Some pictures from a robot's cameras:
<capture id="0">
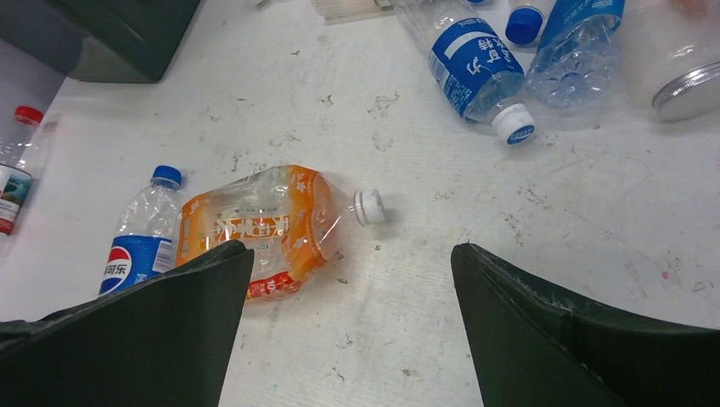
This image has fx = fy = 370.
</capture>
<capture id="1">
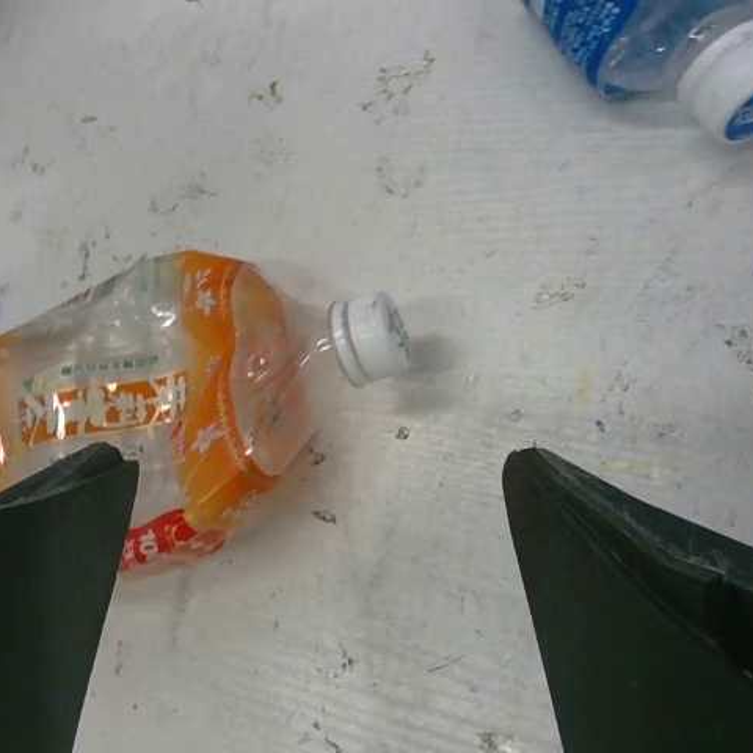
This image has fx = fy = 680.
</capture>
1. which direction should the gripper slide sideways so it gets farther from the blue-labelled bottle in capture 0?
left
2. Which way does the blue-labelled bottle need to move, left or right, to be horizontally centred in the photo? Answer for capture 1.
left
